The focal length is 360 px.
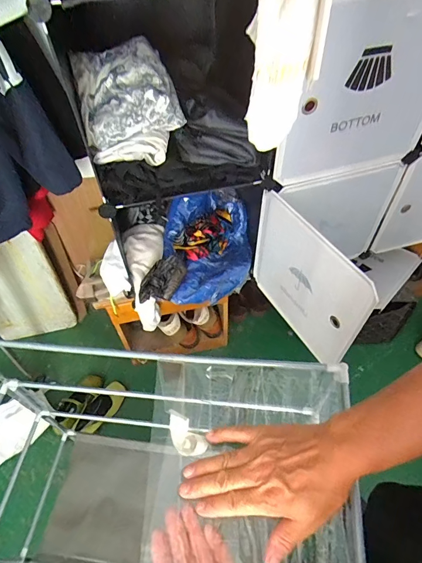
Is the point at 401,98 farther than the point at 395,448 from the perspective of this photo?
Yes

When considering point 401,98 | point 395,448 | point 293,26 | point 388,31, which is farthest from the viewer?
point 401,98

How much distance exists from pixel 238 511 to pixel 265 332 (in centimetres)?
124.4

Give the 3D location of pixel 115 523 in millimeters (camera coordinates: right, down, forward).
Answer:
(-227, 577, 867)

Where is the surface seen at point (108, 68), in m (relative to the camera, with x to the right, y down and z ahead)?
(-0.202, -0.421, 0.719)

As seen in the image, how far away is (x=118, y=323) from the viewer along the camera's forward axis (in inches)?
48.05

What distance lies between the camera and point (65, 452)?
1262 mm

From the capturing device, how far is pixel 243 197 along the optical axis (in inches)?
43.30

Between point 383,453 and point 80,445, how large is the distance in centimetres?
83.5

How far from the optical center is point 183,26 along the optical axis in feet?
2.822

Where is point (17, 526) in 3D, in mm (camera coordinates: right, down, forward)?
(-642, 813, 1204)

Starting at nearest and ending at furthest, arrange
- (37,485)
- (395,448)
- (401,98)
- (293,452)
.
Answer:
(395,448)
(293,452)
(401,98)
(37,485)

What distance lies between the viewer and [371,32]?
1.962 ft

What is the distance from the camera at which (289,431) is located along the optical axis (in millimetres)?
411

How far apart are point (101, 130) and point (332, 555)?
740 millimetres

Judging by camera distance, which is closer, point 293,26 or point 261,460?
point 293,26

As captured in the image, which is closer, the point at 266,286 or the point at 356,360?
the point at 266,286

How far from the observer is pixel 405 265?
1377 millimetres

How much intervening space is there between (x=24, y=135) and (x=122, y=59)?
1.268ft

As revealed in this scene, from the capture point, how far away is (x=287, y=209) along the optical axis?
78.5 centimetres

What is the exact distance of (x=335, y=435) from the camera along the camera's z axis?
37.5 cm

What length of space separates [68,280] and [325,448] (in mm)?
1423

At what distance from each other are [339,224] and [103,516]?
3.106ft
